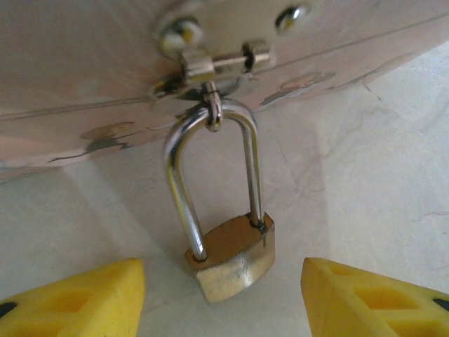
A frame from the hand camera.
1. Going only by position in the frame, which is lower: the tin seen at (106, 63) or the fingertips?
the fingertips
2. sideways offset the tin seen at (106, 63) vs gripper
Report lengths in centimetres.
left: 1.8 centimetres
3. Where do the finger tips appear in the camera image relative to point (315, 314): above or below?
above
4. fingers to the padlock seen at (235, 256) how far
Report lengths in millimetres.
11 millimetres
